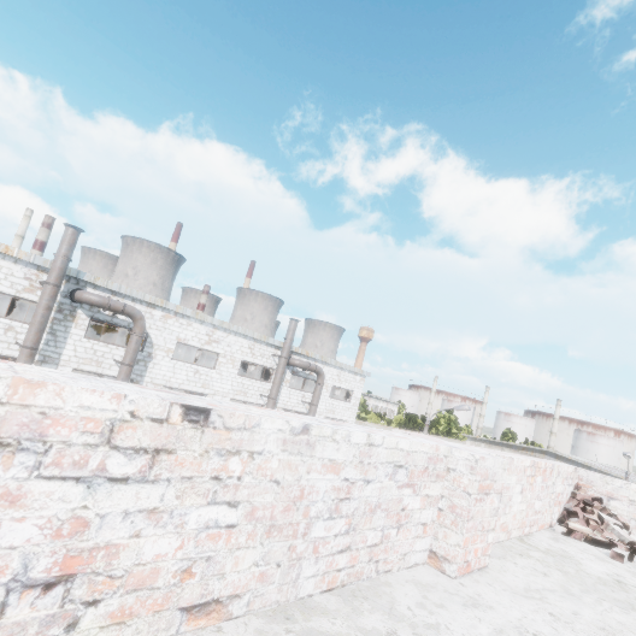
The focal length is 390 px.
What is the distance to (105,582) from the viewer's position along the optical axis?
114 centimetres

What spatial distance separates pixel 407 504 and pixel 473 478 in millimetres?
530

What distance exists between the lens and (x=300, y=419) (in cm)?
179

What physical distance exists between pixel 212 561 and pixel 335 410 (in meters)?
30.5

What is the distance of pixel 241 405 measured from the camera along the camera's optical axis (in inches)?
68.0

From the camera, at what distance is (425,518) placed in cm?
252

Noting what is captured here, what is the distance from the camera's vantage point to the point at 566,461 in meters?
36.2

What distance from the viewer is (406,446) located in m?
2.29

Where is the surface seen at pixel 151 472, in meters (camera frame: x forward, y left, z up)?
(1.22, 0.54, -0.51)

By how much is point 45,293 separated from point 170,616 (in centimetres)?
1851

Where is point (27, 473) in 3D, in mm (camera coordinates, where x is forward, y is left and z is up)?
(989, 766, -415)

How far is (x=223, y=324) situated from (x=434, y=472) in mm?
21593

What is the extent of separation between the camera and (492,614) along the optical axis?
210cm

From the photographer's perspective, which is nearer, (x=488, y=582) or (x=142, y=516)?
(x=142, y=516)

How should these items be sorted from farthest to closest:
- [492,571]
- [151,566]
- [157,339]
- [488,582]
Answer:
[157,339], [492,571], [488,582], [151,566]

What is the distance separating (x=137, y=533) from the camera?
1198 millimetres

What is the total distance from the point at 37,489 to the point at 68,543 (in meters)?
0.19

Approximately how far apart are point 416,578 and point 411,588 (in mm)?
163

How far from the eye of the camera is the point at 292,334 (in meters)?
25.7

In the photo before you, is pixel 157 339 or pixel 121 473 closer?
pixel 121 473

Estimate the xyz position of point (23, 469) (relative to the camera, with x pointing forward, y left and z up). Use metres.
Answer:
(0.98, 0.77, -0.40)

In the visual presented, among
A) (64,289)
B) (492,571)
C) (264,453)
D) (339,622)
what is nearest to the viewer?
(264,453)

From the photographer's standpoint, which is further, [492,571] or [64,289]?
[64,289]
